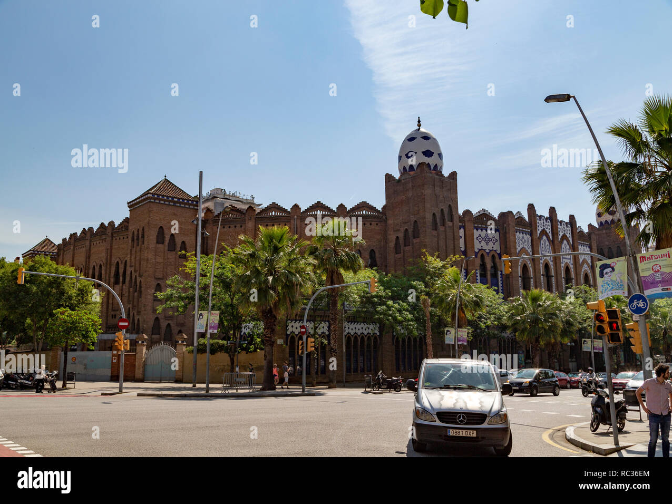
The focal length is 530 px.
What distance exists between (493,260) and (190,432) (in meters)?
47.3

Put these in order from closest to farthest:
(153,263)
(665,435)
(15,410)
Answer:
(665,435) < (15,410) < (153,263)

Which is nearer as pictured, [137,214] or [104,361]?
[104,361]

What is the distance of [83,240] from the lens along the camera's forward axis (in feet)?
207

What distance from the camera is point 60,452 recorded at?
27.9 feet

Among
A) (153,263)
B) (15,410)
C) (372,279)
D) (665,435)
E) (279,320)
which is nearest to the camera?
(665,435)

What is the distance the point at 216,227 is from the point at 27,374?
79.1ft

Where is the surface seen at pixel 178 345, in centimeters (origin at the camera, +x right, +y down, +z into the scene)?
(-1120, 663, 3773)

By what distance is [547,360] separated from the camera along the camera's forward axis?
181 feet

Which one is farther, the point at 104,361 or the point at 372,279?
the point at 104,361

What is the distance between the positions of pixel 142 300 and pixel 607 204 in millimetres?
42853

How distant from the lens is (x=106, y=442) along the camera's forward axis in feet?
31.5

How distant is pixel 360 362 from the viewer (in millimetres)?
42697

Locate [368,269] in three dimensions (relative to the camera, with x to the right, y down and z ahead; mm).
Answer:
(2567, 1390, 41700)

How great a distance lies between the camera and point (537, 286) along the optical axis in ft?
186

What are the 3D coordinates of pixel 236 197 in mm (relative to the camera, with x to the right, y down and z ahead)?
(-14175, -7682, 75311)

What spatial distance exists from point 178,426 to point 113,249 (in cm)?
4906

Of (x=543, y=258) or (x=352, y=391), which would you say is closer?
(x=352, y=391)

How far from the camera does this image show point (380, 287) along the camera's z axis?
134 ft

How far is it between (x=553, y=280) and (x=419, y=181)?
20.7 m

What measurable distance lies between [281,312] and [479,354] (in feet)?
90.7

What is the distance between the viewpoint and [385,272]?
51897 millimetres

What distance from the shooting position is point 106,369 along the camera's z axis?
39.2m
